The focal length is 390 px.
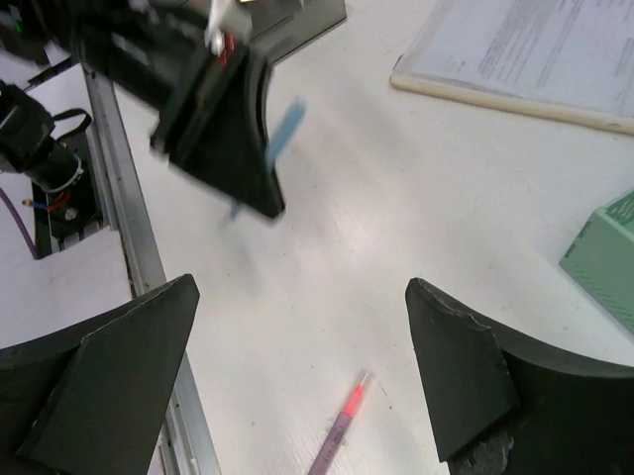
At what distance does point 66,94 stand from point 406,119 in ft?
1.968

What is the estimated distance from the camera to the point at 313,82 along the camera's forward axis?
53.7 cm

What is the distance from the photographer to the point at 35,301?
1.547ft

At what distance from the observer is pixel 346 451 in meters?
0.313

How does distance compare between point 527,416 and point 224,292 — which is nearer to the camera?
point 527,416

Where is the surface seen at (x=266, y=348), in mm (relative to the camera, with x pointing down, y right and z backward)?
(101, -48, -371)

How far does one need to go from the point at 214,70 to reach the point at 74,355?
214 mm

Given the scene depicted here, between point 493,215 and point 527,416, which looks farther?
point 493,215

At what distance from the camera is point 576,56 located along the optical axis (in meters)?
0.442

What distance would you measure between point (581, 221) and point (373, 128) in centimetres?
24.1

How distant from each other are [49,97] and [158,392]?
78.4cm

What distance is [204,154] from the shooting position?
27.2 centimetres

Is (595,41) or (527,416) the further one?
(595,41)

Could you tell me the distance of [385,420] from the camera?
0.317m

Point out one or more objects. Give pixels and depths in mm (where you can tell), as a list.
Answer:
- blue pen (282,130)
- pink pen (344,427): 317 mm

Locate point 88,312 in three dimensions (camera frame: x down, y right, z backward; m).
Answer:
(0.079, -0.262, -0.441)

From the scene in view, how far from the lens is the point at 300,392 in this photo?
1.129ft

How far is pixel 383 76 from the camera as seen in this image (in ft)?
1.671
